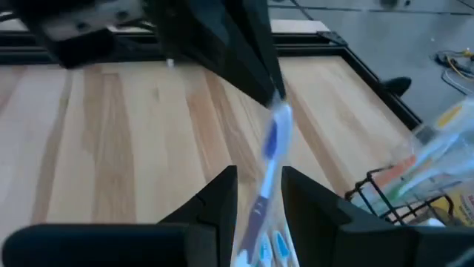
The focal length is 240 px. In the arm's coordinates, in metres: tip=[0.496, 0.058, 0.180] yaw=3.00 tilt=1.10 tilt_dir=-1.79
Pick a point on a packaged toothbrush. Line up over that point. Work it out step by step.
Packaged toothbrush: pixel (430, 169)
Spot straight below the gripper: below the image
Error right in the image ~ 0.142 m
Error up in the image ~ 0.040 m
Image right, in the arm's axes = (cos(yaw), sin(yaw)) = (cos(3.00), sin(3.00)) = (-0.990, 0.141)
Image up, in the arm's axes = (-sin(yaw), cos(yaw)) = (-0.141, -0.990)
Move = error right * image right + error up * image up = 0.142 * (-0.990, 0.141) + 0.040 * (-0.141, -0.990) = (-0.146, -0.020) m
New position = tip + move = (0.496, 0.058) + (-0.146, -0.020) = (0.350, 0.038) m
Distance to move = sqrt((-0.146)**2 + (-0.020)**2) = 0.147 m
Lined up to begin with (within 0.02 m)? 0.147 >= 0.02, so no
